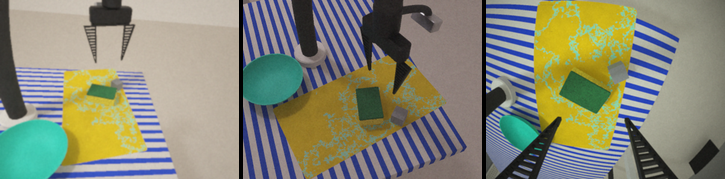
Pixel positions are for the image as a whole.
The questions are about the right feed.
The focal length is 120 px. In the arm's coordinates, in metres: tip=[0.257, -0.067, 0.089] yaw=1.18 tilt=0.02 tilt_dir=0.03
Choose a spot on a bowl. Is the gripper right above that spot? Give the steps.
Bowl: at (518, 131)
Where the gripper would land: (595, 87)
Offset right in the image ≈ -0.269 m
Offset up in the image ≈ -0.184 m
Image right, in the arm's axes = (cos(yaw), sin(yaw)) = (cos(1.18), sin(1.18)) = (0.381, 0.925)
Image up, in the arm's axes = (-sin(yaw), cos(yaw)) = (-0.925, 0.381)
Move = offset right × image right + offset up × image up = -0.269 × (0.381, 0.925) + (-0.184) × (-0.925, 0.381) = (0.068, -0.319) m
New position = tip + move = (0.257, -0.067) + (0.068, -0.319) = (0.325, -0.386) m
Length of the move = √(0.068² + (-0.319)²) = 0.326 m
Lined up (within 0.02 m)? 0.326 ≥ 0.02, so no
